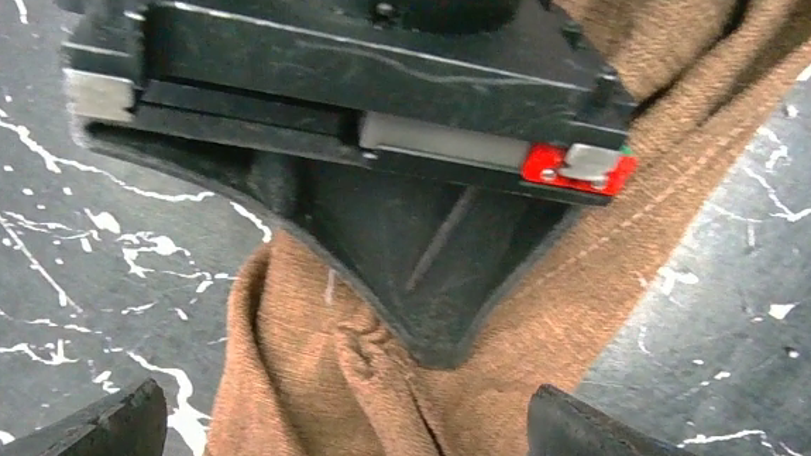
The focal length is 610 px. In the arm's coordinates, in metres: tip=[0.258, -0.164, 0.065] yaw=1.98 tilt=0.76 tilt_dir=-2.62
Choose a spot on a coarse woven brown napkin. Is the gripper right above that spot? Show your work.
Coarse woven brown napkin: at (367, 448)
Going straight down, the gripper lands at: (355, 370)
Gap right in the image ≈ 0.003 m
Gap up in the image ≈ -0.024 m
Image right, in the arm's axes = (cos(yaw), sin(yaw)) = (cos(1.98), sin(1.98)) = (-0.398, 0.917)
Image up, in the arm's axes = (-sin(yaw), cos(yaw)) = (-0.917, -0.398)
Move = gap right * image right + gap up * image up = 0.003 * (-0.398, 0.917) + (-0.024) * (-0.917, -0.398) = (0.021, 0.012) m
Target = tip + move = (0.258, -0.164) + (0.021, 0.012) = (0.279, -0.152) m
Length of the move = sqrt(0.021^2 + 0.012^2) = 0.024 m
Lined up (within 0.02 m)? 0.024 >= 0.02, so no
